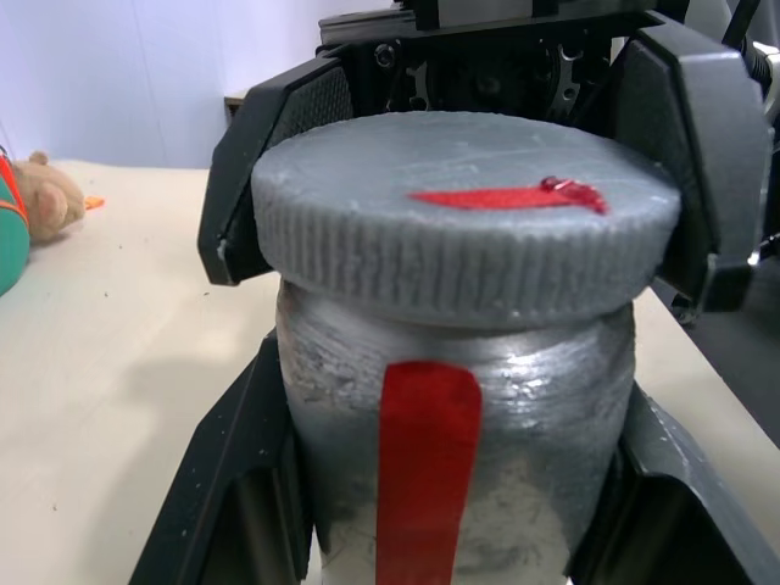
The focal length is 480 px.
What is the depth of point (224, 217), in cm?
6.5
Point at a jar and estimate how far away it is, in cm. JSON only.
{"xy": [452, 427], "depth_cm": 5.4}
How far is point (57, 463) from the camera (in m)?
0.21
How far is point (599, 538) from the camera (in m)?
0.07
